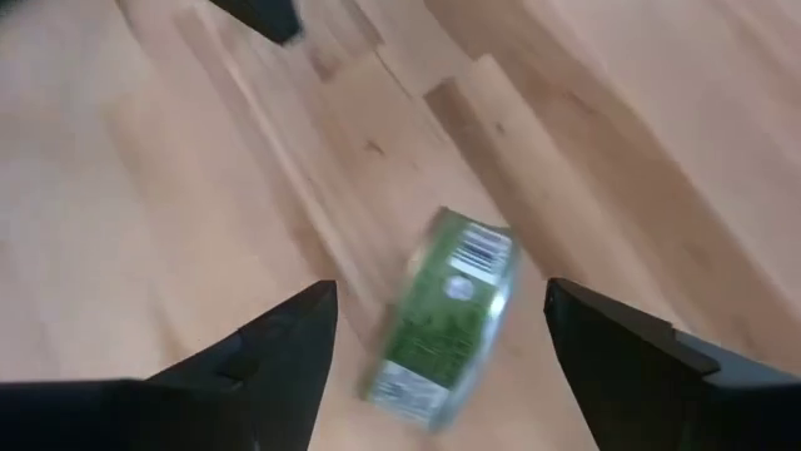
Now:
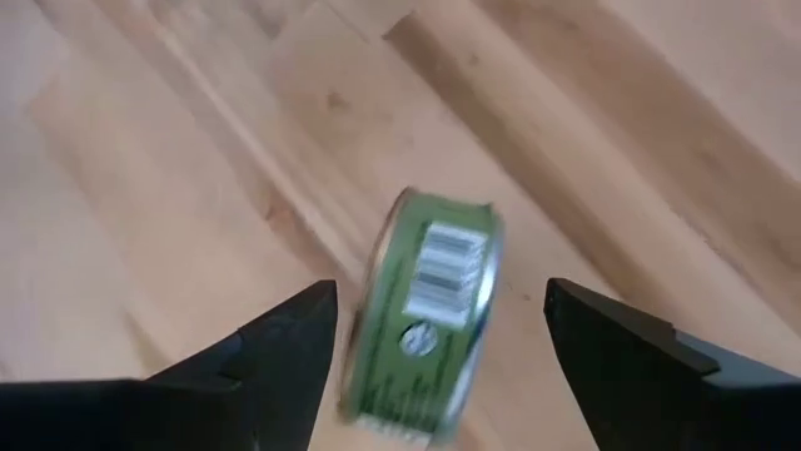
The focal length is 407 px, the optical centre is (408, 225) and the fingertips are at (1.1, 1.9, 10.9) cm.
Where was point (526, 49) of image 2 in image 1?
[547, 127]
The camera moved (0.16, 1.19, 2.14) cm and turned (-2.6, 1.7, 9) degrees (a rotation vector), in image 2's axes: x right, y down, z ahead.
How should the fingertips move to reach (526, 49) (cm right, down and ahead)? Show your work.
In image 1: (547, 127)
Lens distortion: small
With the camera's turn undone = (547, 127) rotated by (2.6, -1.7, -9) degrees = (517, 88)
Shift in y = 88 - 49 = 39 px
Pixels from centre = 88 - 225 = -137 px
Depth = (focal length * move down - pixels from centre * move ahead) / shift = (407 * 1.19 - (-137) * 2.14) / 39 = (484.33 - (-293.18)) / 39 = 777.51 / 39 = 19.9 cm
Right of the camera = (x - centre x) * depth / focal length = (526 - 408) * 19.9 / 407 = 5.8 cm
Down from the camera = (y - centre y) * depth / focal length = (49 - 225) * 19.9 / 407 = -8.6 cm
Offset = (right, down, depth) - fingertips = (5.8, -8.6, 19.9) - (1.1, 1.9, 10.9) = (4.7, -10.5, 9.0) cm
Between the fingers? no
